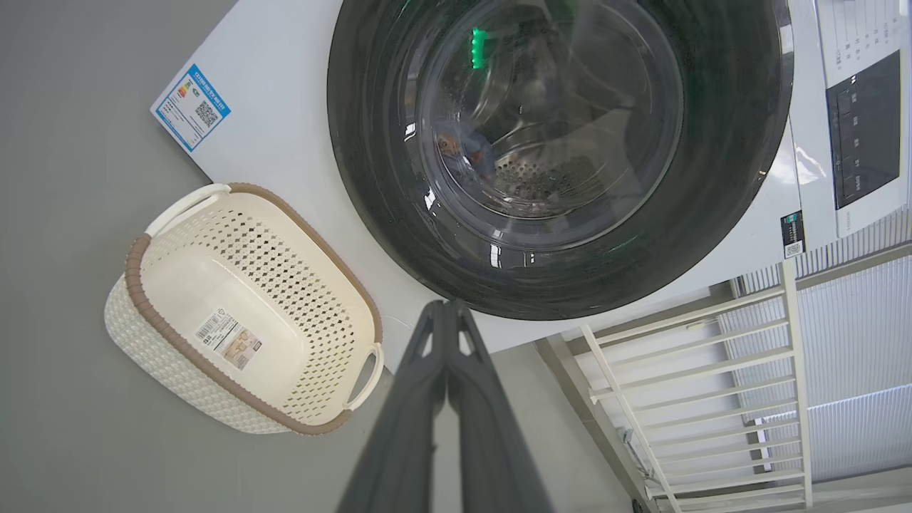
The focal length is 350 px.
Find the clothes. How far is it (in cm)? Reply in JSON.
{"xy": [462, 149], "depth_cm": 45.0}
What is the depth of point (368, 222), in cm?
44.5
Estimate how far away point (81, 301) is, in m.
0.340
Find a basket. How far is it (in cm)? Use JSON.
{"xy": [285, 285], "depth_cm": 51.9}
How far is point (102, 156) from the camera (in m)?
0.405
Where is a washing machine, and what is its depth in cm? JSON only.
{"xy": [285, 142], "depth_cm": 44.8}
